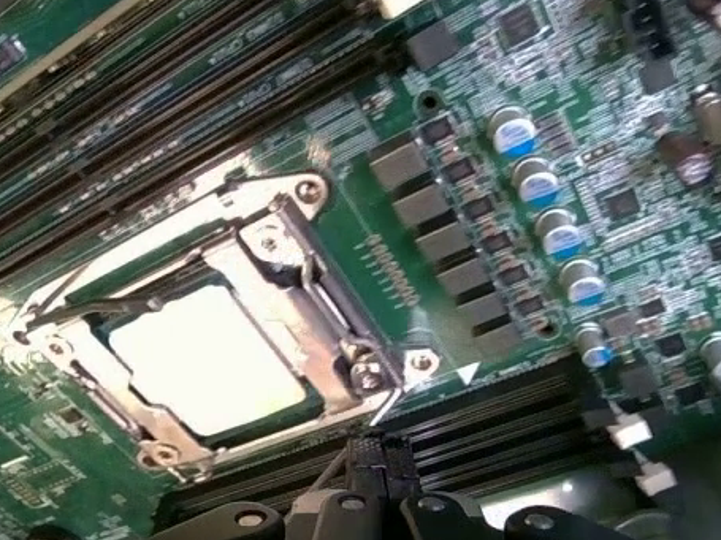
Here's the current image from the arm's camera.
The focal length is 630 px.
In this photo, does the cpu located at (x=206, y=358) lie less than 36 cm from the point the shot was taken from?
yep
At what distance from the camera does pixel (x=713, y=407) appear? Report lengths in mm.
169
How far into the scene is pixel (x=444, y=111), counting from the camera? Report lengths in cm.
12.8
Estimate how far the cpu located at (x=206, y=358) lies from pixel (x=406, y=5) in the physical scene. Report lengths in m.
0.099
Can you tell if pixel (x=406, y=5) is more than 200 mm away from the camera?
nope
